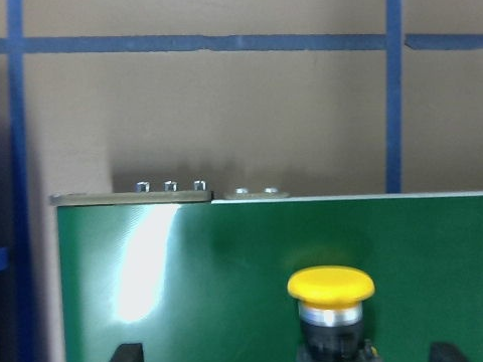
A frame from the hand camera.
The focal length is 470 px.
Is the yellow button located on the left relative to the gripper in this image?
No
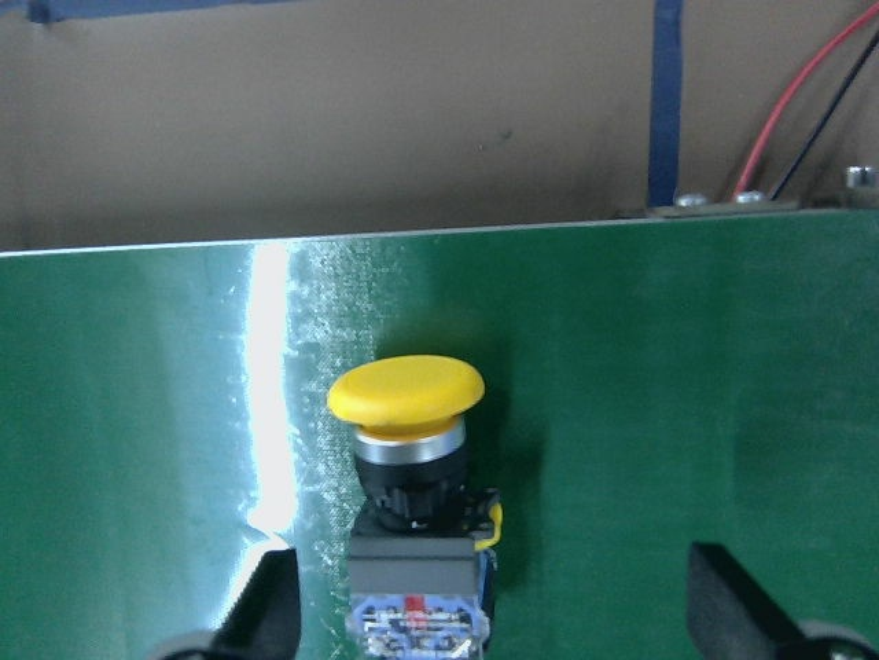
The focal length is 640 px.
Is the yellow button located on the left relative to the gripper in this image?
Yes
